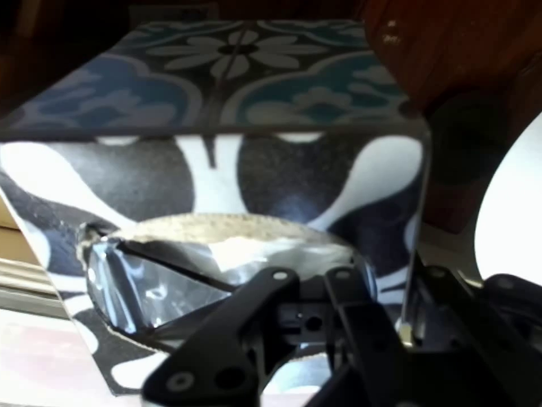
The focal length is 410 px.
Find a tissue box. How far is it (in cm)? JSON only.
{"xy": [259, 122], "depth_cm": 11.2}
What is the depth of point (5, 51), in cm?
39.8
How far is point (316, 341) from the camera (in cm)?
12.4
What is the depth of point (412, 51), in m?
0.59
